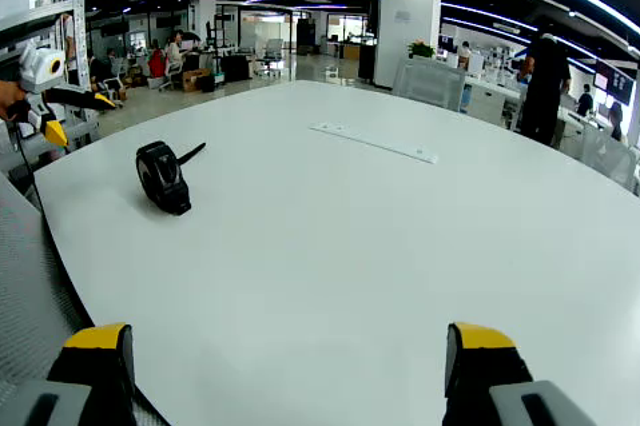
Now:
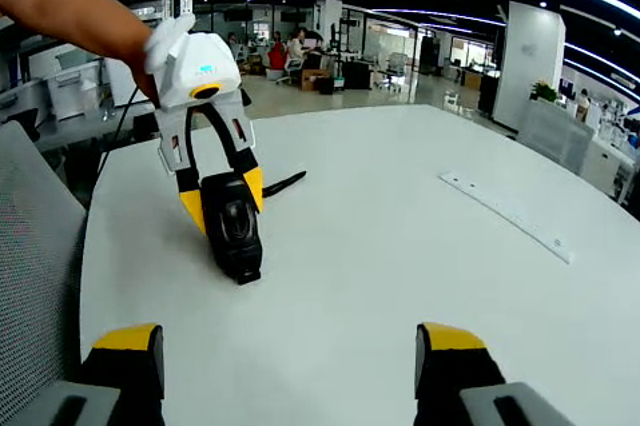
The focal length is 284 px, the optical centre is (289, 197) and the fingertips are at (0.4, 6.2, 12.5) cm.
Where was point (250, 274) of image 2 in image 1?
[184, 205]
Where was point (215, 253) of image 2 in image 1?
[154, 199]
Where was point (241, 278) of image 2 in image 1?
[178, 210]
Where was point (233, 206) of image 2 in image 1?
[164, 157]
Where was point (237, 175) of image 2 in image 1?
[162, 144]
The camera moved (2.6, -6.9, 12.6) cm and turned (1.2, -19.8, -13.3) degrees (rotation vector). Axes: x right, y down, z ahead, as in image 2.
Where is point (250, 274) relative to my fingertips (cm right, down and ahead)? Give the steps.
Same point in image 1: (184, 205)
Lens distortion: small
Without the rotation = (184, 205) rotated by (-1.2, 19.8, 13.3) degrees = (286, 198)
Parallax in y = 198 − 274 = -76 px
Pixels from centre = 198 − 197 = 1 px
Depth = (focal length × move down − pixels from centre × move ahead) ÷ parallax = (284 × (-6.9) − 1 × 12.6) ÷ (-76) = (-1959.6 − 12.6) ÷ (-76) = -1972.2 ÷ (-76) = 25.9 cm
Right of the camera ≈ -3.7 cm
Down from the camera ≈ 7.3 cm
From the fingertips = (right, down, depth) − fingertips = (-3.7, 7.3, 25.9) − (0.4, 6.2, 12.5) = (-4.1, 1.1, 13.4) cm
Would closing now pinch that exact spot? no
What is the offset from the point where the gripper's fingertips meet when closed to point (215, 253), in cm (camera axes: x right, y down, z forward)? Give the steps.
Same point in image 1: (154, 199)
Lens distortion: small
Without the rotation = (154, 199) rotated by (-1.2, 19.8, 13.3) degrees = (262, 187)
Parallax in y = 187 − 253 = -66 px
Pixels from centre = 187 − 197 = -10 px
Depth = (focal length × move down − pixels from centre × move ahead) ÷ parallax = (284 × (-6.9) − (-10) × 12.6) ÷ (-66) = (-1959.6 − (-126)) ÷ (-66) = -1833.6 ÷ (-66) = 27.8 cm
Right of the camera ≈ -7.5 cm
Down from the camera ≈ 5.6 cm
From the fingertips = (right, down, depth) − fingertips = (-7.5, 5.6, 27.8) − (0.4, 6.2, 12.5) = (-7.9, -0.6, 15.3) cm
Would closing now pinch that exact spot? no
